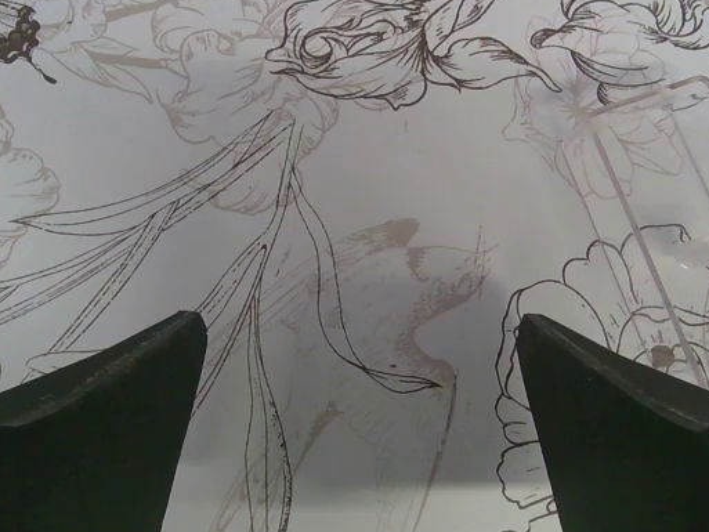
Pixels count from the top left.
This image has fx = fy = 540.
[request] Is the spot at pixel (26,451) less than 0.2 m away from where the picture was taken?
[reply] yep
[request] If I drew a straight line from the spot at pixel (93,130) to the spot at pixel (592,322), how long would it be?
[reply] 0.17 m
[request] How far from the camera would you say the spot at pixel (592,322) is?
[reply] 0.16 m
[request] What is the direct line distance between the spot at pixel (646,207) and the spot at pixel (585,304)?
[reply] 0.04 m
